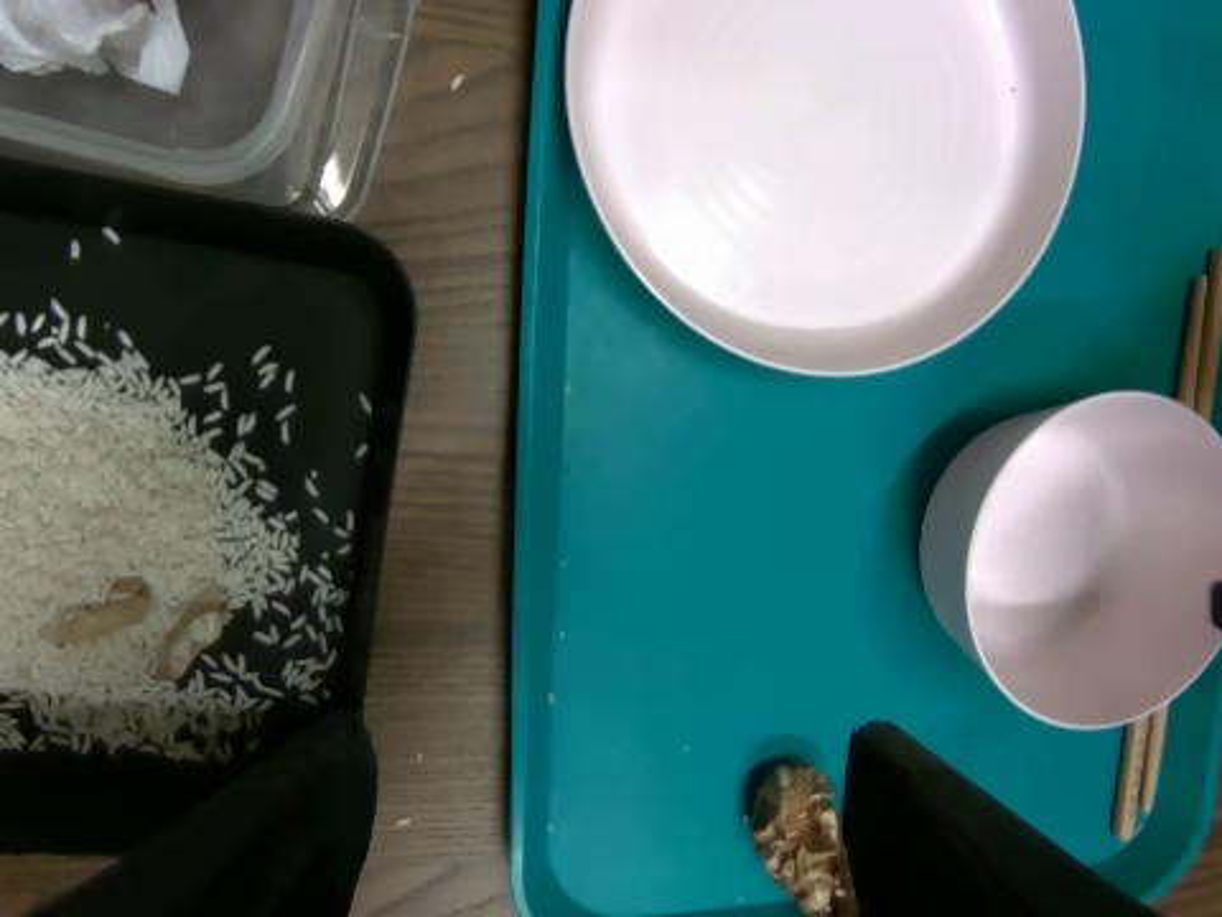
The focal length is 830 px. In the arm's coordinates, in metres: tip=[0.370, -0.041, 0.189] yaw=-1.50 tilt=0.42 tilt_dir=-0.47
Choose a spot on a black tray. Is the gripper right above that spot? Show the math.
Black tray: at (230, 278)
Going straight down, the gripper lands at: (481, 505)
Gap right in the picture ≈ -0.078 m
Gap up in the picture ≈ 0.074 m
Picture right, in the arm's axes = (cos(yaw), sin(yaw)) = (cos(-1.50), sin(-1.50)) = (0.071, -0.997)
Picture up, in the arm's axes = (-sin(yaw), cos(yaw)) = (0.997, 0.071)
Move = gap right × picture right + gap up × picture up = -0.078 × (0.071, -0.997) + 0.074 × (0.997, 0.071) = (0.068, 0.083) m
Goal = tip + move = (0.370, -0.041) + (0.068, 0.083) = (0.438, 0.042) m
Length of the move = √(0.068² + 0.083²) = 0.107 m
Lined up (within 0.02 m)? 0.107 ≥ 0.02, so no
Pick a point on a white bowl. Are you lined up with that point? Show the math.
White bowl: at (1088, 508)
Going straight down, the gripper lands at: (481, 505)
Gap right in the picture ≈ 0.238 m
Gap up in the picture ≈ -0.005 m
Picture right, in the arm's axes = (cos(yaw), sin(yaw)) = (cos(-1.50), sin(-1.50)) = (0.071, -0.997)
Picture up, in the arm's axes = (-sin(yaw), cos(yaw)) = (0.997, 0.071)
Move = gap right × picture right + gap up × picture up = 0.238 × (0.071, -0.997) + (-0.005) × (0.997, 0.071) = (0.012, -0.238) m
Goal = tip + move = (0.370, -0.041) + (0.012, -0.238) = (0.382, -0.279) m
Length of the move = √(0.012² + (-0.238)²) = 0.238 m
Lined up (within 0.02 m)? 0.238 ≥ 0.02, so no
